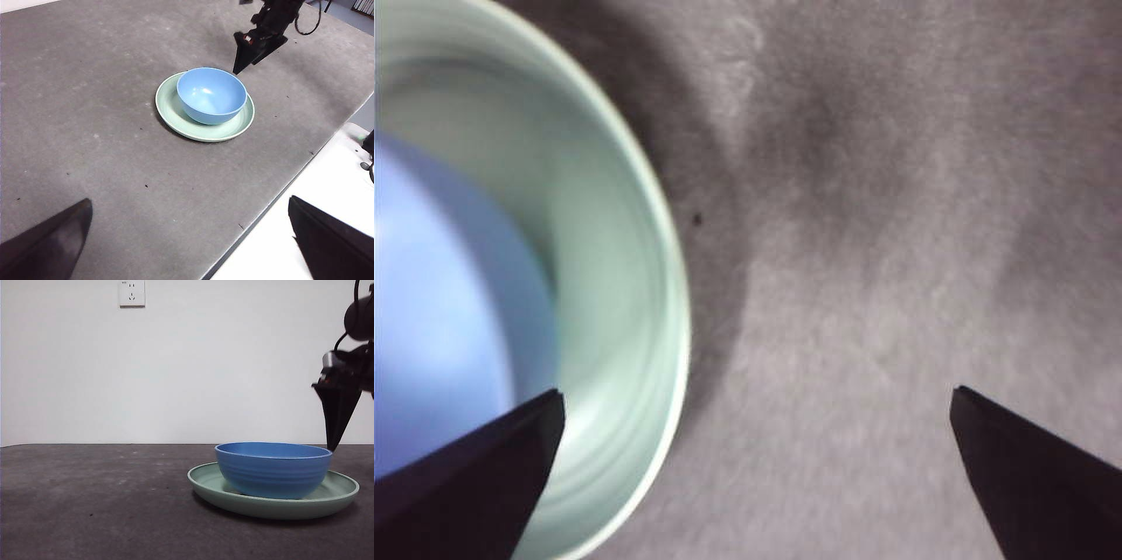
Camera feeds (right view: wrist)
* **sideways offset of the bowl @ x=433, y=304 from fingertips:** 0.115 m left
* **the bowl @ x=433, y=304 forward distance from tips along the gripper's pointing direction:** 0.066 m
